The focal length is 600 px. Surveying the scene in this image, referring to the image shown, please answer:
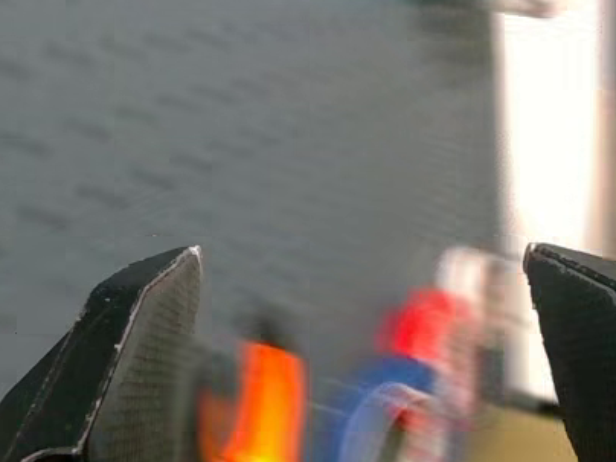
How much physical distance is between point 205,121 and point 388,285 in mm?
222

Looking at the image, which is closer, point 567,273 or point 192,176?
point 567,273

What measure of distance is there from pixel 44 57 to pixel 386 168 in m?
0.271

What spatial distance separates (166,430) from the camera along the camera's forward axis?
8.6cm

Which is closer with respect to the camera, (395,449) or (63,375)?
(63,375)

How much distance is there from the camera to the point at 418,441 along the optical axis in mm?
410

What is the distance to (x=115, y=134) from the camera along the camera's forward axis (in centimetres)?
22.4

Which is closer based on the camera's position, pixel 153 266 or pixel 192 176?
pixel 153 266

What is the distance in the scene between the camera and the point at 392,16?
0.417 meters

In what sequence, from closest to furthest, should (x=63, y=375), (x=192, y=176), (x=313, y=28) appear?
1. (x=63, y=375)
2. (x=192, y=176)
3. (x=313, y=28)

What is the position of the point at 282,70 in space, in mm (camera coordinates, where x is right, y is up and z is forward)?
(-13, 84, 310)

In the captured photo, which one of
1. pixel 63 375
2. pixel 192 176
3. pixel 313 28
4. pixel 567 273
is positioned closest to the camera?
pixel 63 375

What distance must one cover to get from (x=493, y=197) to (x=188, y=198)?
497mm

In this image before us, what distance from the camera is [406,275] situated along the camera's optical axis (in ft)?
1.529

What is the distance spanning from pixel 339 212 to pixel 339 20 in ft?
0.381

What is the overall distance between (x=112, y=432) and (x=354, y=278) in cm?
33.4

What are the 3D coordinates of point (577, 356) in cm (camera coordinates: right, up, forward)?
(3.9, -1.8, 8.6)

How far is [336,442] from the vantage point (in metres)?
0.363

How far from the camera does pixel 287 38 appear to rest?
312mm

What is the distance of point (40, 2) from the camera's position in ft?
0.632

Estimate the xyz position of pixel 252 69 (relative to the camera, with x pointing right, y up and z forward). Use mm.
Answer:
(-27, 79, 289)

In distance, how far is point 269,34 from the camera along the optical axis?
0.975 feet

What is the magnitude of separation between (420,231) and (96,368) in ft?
1.424
